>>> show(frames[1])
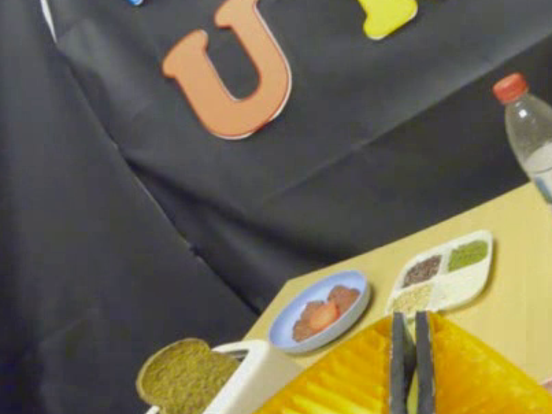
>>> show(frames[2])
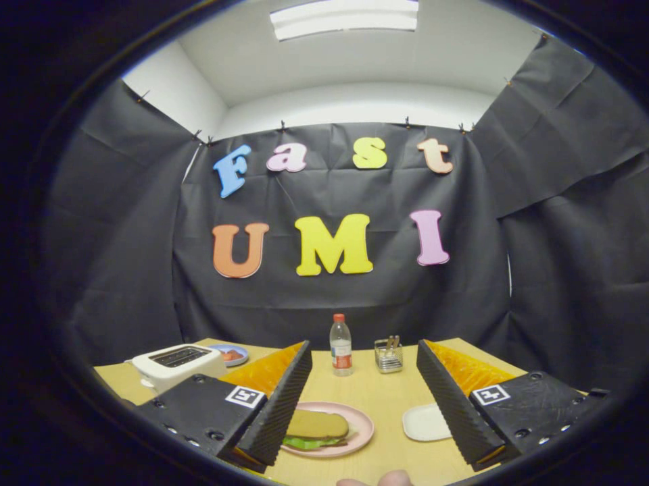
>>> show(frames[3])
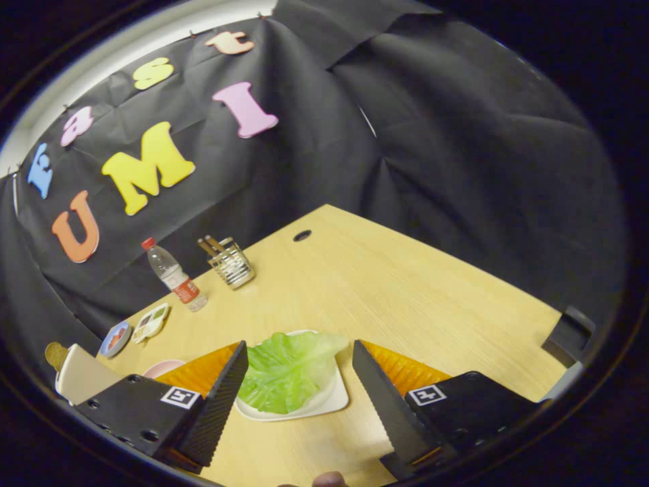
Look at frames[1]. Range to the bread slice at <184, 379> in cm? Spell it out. Thirty-three centimetres
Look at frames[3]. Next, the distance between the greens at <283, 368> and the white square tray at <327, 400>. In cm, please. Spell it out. Six centimetres
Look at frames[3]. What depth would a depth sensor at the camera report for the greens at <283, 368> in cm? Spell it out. Nineteen centimetres
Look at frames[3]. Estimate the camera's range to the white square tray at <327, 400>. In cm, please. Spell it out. Sixteen centimetres
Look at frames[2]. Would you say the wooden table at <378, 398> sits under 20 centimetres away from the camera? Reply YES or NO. NO
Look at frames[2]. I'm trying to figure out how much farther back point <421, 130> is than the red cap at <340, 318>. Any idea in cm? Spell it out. Fifty-three centimetres
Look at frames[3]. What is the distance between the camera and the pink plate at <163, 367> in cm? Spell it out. Twenty-five centimetres
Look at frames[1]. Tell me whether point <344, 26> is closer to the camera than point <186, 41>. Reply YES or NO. YES
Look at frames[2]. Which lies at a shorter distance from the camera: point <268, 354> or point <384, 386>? Point <384, 386>
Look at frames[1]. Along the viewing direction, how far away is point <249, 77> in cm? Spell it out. Ninety-one centimetres
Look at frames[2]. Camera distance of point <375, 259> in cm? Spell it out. One hundred centimetres
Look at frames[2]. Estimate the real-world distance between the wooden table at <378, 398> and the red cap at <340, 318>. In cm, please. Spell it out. Twenty-nine centimetres
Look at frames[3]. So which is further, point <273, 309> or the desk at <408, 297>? Point <273, 309>
